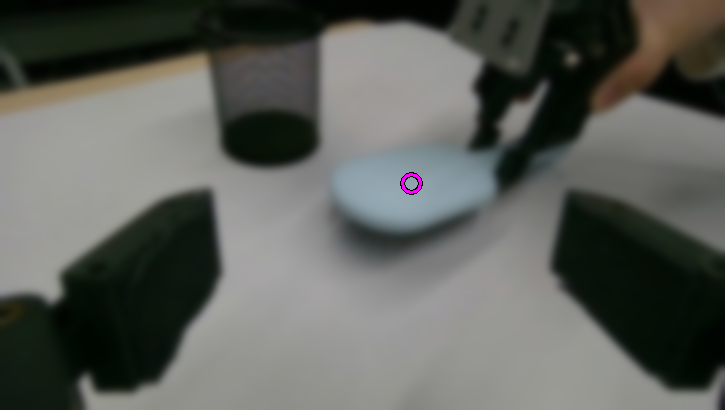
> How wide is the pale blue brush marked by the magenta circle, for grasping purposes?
It measures about 7.3 centimeters.
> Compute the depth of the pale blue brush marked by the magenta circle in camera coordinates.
The camera is 22.7 centimeters from the pale blue brush marked by the magenta circle.
